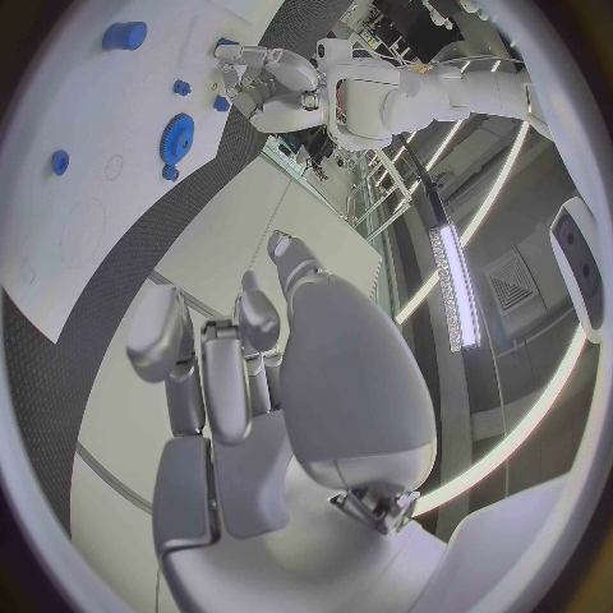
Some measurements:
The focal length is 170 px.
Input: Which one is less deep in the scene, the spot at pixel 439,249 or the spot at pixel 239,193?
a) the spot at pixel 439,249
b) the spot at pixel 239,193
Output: a)
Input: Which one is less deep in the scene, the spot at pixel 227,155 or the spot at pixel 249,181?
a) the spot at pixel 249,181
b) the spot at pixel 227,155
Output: b)
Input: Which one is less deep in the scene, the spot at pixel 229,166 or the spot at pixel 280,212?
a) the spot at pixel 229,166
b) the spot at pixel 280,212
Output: a)
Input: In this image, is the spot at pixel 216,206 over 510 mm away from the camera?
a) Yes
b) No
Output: a)
